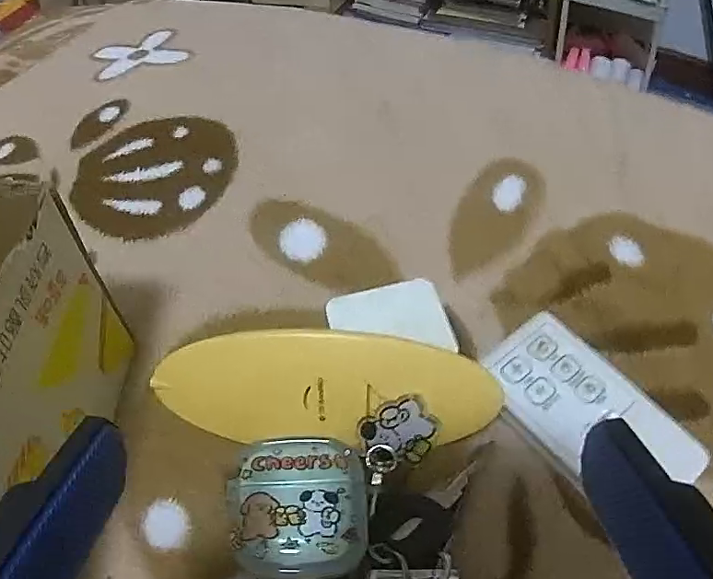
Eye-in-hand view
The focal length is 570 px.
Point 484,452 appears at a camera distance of 0.231 m.
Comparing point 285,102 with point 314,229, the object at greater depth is point 285,102.
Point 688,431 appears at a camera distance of 0.220 m.
